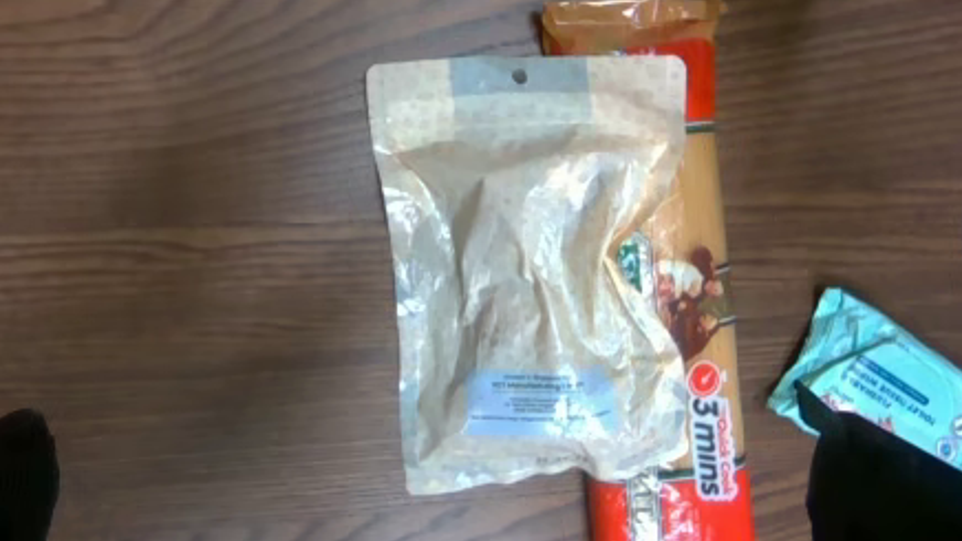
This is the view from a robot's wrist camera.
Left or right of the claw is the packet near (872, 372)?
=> right
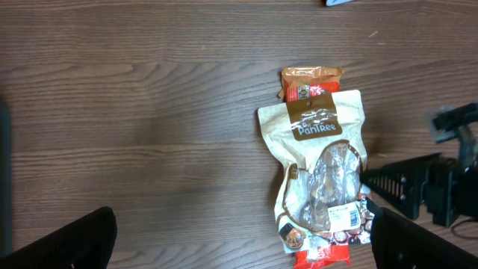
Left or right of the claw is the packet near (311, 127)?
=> right
